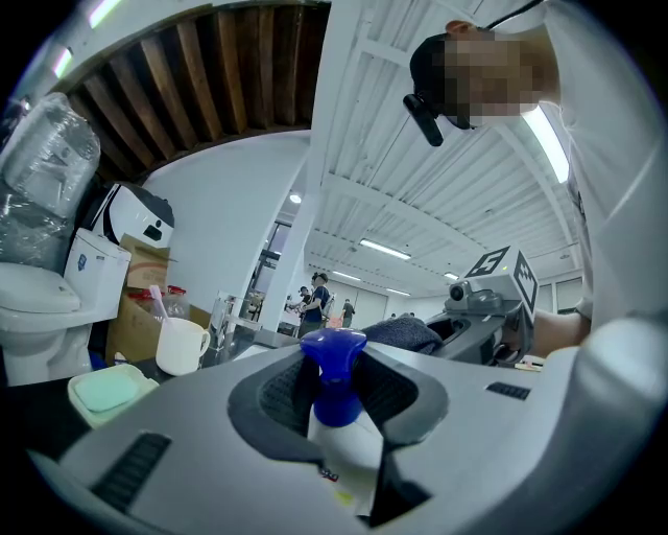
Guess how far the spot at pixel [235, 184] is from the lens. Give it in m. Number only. 1.200
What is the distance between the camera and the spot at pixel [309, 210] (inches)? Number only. 87.9
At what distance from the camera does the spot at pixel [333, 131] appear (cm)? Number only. 130.7
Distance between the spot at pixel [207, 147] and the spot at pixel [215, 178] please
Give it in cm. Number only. 38.7
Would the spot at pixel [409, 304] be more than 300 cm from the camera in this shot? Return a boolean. true
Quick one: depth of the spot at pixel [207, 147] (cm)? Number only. 109.1
